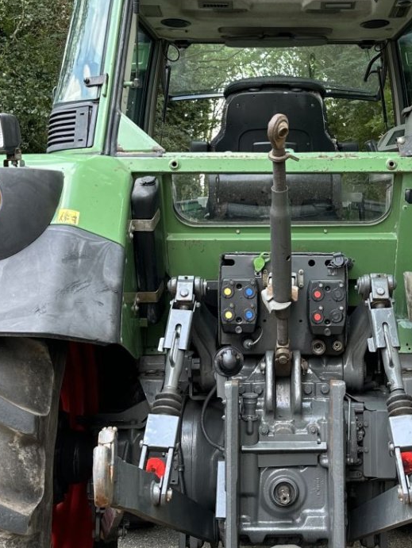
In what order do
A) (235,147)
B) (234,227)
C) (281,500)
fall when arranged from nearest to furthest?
(281,500) → (234,227) → (235,147)

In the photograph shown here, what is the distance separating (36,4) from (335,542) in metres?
9.65

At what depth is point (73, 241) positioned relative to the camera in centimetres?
245

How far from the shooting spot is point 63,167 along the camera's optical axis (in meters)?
2.61

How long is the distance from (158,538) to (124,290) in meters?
2.31

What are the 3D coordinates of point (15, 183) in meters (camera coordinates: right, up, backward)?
(-0.50, 0.24, -2.42)

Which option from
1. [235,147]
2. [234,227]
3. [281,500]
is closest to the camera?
[281,500]

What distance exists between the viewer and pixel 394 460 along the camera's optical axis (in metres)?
2.52

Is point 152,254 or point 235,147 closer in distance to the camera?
point 152,254

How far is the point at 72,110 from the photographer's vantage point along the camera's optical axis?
348 cm

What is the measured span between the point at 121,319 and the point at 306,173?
0.81m

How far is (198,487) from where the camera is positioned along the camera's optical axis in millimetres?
2814

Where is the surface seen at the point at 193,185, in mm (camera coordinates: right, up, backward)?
(-40, 297, -3012)

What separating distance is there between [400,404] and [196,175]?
1.01 meters

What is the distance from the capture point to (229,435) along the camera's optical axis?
8.19ft

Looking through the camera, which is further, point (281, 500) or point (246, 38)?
point (246, 38)

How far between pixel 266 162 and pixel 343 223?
378mm

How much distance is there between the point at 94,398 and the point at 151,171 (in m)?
0.92

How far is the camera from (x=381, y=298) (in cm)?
278

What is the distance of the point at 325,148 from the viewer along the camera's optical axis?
419 centimetres

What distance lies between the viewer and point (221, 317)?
9.44ft

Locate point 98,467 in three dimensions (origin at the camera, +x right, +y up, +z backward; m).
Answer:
(-0.26, -0.47, -2.26)

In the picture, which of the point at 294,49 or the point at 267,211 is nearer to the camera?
the point at 267,211
